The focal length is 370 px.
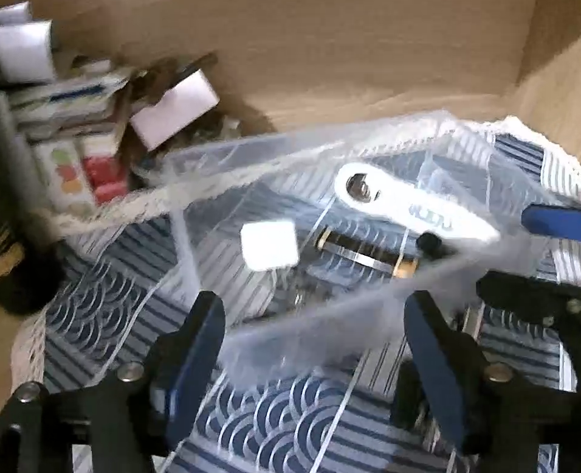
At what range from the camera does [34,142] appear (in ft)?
0.730

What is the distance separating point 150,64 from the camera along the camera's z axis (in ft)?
1.050

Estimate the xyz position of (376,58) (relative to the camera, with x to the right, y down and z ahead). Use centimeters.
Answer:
(9.6, -20.0, 38.0)

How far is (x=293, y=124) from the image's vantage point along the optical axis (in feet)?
1.358

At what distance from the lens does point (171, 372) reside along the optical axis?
0.082 meters

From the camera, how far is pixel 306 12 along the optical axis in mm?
325

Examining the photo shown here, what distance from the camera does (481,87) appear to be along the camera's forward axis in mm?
442

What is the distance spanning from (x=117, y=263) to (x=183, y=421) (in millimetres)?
218

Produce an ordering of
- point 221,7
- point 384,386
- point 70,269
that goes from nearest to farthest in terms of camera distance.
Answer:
point 384,386 → point 70,269 → point 221,7

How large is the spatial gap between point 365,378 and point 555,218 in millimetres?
145

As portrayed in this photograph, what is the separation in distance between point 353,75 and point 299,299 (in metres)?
0.266

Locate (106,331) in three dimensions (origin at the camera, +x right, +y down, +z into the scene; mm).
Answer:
(-128, 67, 232)

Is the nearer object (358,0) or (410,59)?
(358,0)

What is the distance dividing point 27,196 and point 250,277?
0.616 ft

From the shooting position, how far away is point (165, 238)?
11.33 inches

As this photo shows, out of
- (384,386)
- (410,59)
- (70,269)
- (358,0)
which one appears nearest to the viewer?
(384,386)

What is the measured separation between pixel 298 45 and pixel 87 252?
0.283 meters

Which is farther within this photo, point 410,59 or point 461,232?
point 410,59

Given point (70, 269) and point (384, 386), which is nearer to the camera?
point (384, 386)

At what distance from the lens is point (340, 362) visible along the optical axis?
0.223 meters

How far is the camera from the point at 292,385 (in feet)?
0.697

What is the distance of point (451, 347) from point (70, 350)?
242 millimetres

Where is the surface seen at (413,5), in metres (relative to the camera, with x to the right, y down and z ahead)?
(0.134, -0.253, 0.340)
